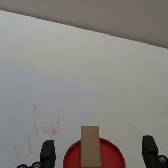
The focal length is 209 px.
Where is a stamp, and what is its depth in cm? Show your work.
Position in the image: (89, 153)
Edges: (80, 154), (100, 154)
Apparent size = 100 - 80 = 20 px
Actual size ≈ 1.8 cm
Depth = focal length × actual size / apparent size = 209 × 1.8 / 20 = 18.8 cm
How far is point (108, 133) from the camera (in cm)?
26.0
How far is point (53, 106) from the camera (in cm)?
28.6
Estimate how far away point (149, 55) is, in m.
0.39
